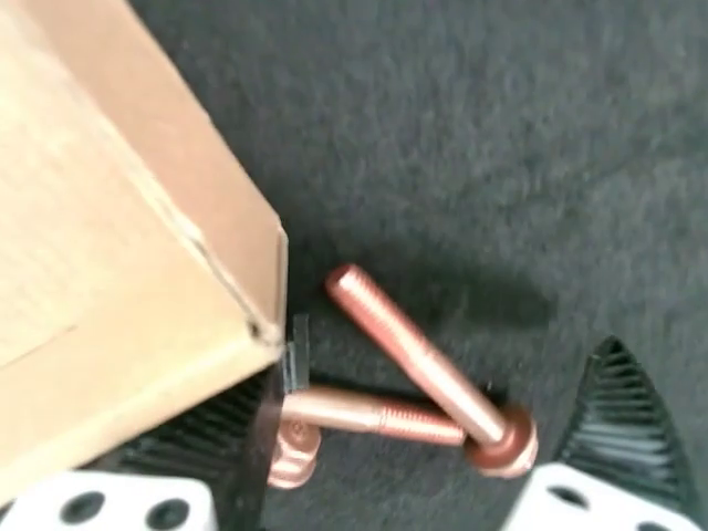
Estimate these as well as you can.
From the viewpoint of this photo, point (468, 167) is 119 mm away.
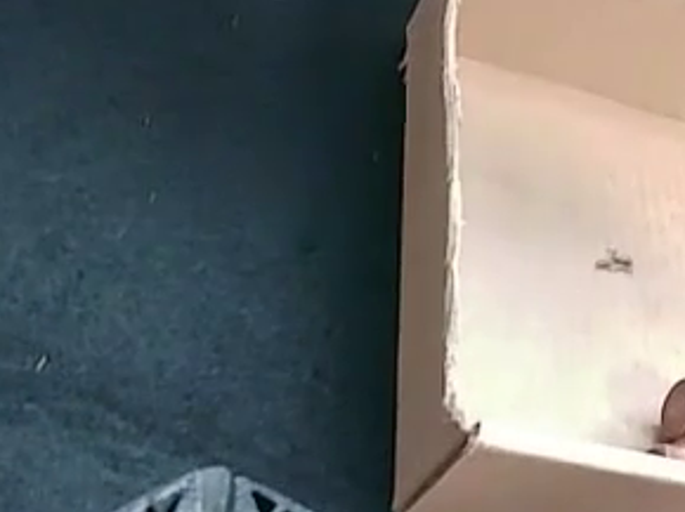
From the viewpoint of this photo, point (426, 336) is 291 mm away.
